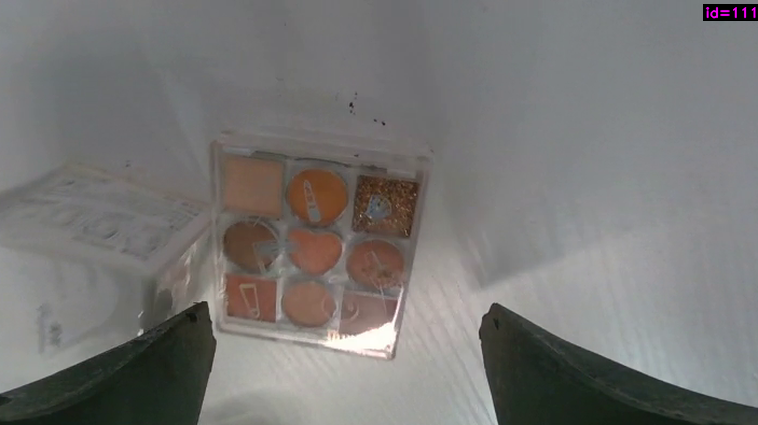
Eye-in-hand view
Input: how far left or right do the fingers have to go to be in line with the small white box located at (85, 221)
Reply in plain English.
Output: I'd say 2.7 inches left.
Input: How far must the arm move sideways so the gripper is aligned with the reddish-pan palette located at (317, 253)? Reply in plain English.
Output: Roughly 0.4 inches left for the reddish-pan palette located at (317, 253).
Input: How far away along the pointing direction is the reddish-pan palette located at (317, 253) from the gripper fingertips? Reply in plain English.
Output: About 0.6 inches.
